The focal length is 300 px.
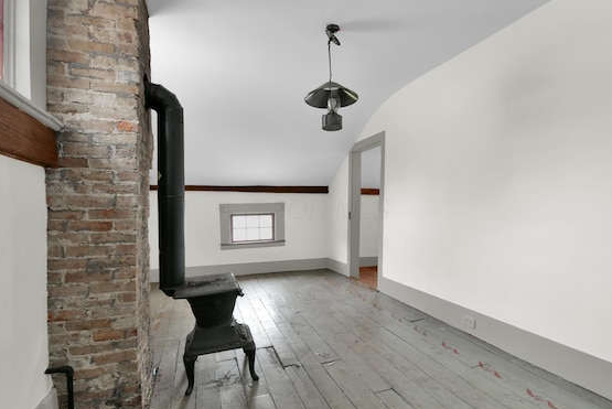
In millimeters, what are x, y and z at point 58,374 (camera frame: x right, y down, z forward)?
(-1314, 909, 1629)

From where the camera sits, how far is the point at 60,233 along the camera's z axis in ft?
5.27

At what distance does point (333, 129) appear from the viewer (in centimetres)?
258

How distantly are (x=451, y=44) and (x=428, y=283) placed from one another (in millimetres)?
2367

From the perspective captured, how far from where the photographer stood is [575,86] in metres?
1.93

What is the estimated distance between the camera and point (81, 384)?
1.66 meters

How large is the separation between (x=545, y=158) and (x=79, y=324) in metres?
3.15

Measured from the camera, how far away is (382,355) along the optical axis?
2342mm

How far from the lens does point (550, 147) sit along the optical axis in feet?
6.77

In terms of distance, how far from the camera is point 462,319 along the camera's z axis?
2.73m

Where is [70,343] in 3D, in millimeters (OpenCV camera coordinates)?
(-1256, 745, 1631)

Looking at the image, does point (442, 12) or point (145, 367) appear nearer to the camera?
point (145, 367)

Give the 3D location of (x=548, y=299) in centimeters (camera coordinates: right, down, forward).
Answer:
(177, 69, 207)

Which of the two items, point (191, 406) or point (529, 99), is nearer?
point (191, 406)

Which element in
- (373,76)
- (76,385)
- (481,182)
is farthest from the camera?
(373,76)

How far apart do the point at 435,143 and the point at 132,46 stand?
2715mm

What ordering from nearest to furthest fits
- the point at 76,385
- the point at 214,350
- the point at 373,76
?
the point at 76,385, the point at 214,350, the point at 373,76

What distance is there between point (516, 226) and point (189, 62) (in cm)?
320

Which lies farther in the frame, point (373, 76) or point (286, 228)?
point (286, 228)

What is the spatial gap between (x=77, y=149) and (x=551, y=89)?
3.05 metres

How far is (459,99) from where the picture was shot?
2.80 meters

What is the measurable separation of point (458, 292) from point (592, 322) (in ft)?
3.42

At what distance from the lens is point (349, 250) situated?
4.77 meters
